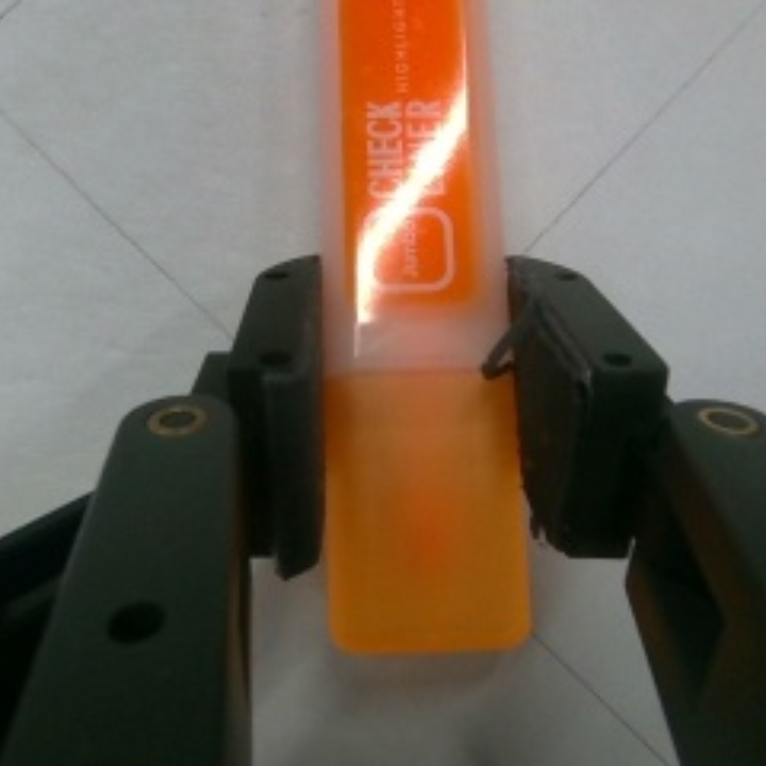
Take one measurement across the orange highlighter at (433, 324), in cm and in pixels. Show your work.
Actual size ≈ 2.2 cm
Edges: (327, 326), (506, 324)
Apparent size = √((506 − 327)² + (326 − 324)²) = 179 px
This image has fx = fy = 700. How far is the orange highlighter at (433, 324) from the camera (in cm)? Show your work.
Distance = focal length × actual size / apparent size = 700 × 2.2 / 179 = 8.6 cm
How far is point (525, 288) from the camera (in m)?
0.087
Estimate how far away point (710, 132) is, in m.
0.114
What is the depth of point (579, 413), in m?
0.072
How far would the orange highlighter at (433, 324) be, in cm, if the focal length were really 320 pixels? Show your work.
Distance = focal length × actual size / apparent size = 320 × 2.2 / 179 = 3.9 cm
